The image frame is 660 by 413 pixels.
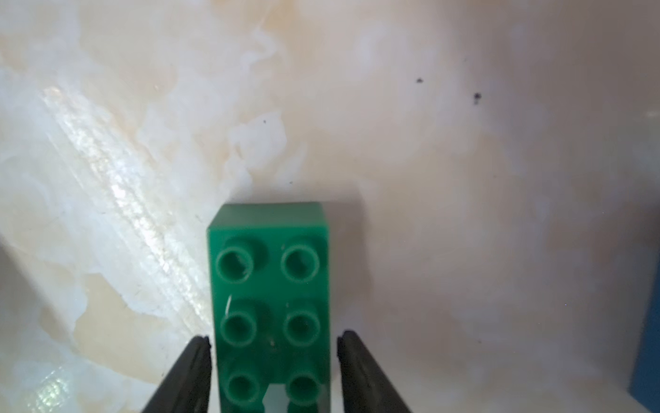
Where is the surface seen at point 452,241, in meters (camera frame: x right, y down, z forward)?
(0.037, 0.010, 0.110)

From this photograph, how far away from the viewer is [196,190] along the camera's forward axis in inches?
3.74

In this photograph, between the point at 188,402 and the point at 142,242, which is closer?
the point at 188,402

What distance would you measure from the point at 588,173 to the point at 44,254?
174 millimetres

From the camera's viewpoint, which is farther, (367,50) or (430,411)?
(430,411)

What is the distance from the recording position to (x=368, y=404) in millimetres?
81

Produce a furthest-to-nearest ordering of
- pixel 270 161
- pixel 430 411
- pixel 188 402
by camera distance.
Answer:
pixel 430 411
pixel 270 161
pixel 188 402

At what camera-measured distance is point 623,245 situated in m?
0.118

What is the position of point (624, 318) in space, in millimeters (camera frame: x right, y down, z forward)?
(93, 32, 124)

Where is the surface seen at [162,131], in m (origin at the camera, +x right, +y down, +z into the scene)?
(-0.052, -0.021, 0.089)

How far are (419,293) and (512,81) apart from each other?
0.066 meters

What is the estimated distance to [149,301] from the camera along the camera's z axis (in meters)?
0.101

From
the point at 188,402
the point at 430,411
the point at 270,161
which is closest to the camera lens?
the point at 188,402

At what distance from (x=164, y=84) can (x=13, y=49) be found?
0.153ft

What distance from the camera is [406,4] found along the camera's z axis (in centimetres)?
9.1

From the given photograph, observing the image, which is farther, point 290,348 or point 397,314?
point 397,314

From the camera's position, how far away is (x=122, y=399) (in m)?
0.108

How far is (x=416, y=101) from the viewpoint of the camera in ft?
0.322

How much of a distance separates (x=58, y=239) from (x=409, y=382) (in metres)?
0.126

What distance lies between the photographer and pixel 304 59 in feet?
0.298

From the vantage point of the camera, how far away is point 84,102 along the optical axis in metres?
0.084

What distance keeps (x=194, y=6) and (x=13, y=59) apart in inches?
2.27

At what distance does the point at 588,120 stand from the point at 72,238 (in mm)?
164
